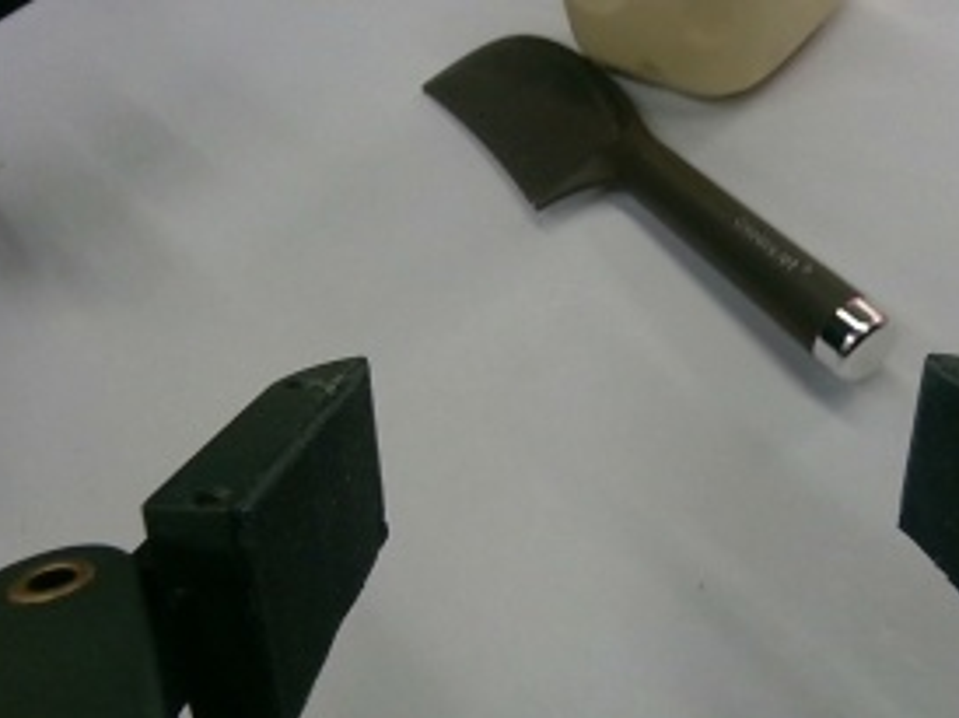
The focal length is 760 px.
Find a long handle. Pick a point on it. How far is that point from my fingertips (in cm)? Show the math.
Where the fingertips would meet: at (650, 464), depth ≈ 11.2 cm
Long handle: at (824, 313), depth ≈ 18.3 cm
Forward = object depth − fingertip depth = 18.3 − 11.2 = 7.1 cm
Right of the fingertips ≈ 4.7 cm
Down from the fingertips ≈ -3.2 cm
Total distance = √(forward² + right² + down²) = √(7.1² + 4.7² + (-3.2)²) = 9.1 cm
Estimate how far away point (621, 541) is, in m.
0.184
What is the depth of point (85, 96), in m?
0.366
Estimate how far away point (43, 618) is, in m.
0.063
